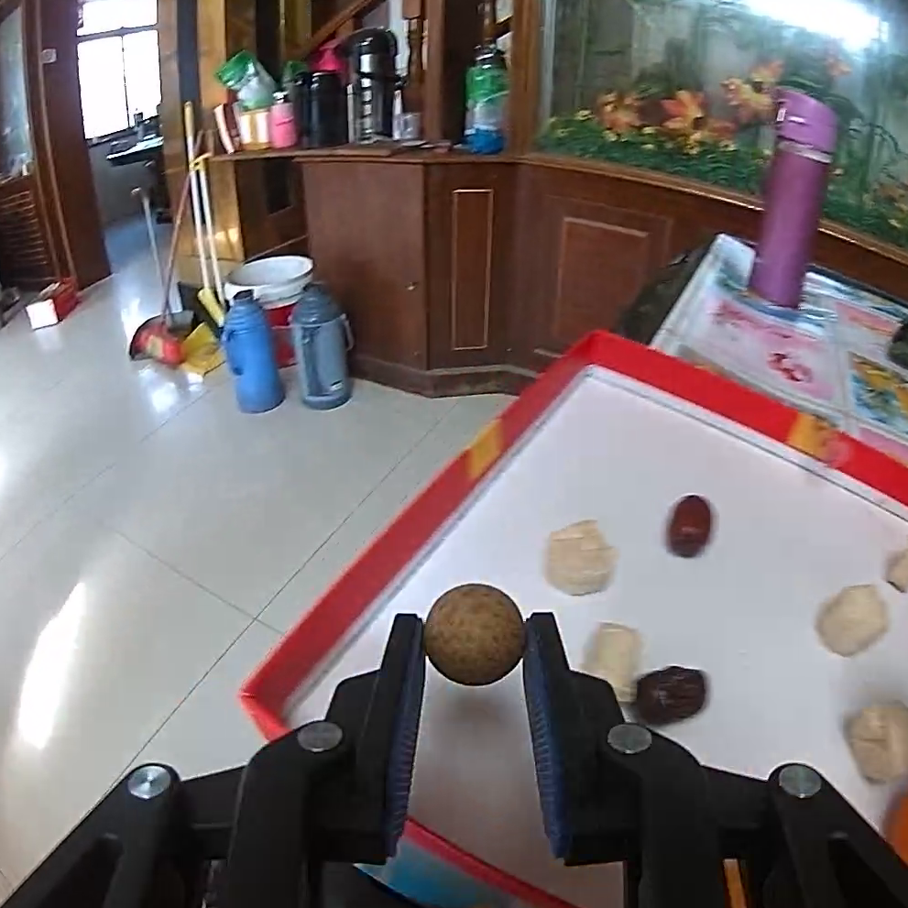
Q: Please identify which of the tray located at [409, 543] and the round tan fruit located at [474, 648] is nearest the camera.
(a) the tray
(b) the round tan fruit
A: b
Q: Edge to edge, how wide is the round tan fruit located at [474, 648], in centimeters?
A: 2.1 centimeters.
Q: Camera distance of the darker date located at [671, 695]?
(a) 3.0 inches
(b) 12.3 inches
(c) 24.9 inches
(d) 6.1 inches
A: d
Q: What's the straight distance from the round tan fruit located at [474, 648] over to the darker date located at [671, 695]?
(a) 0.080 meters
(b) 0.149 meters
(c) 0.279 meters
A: a
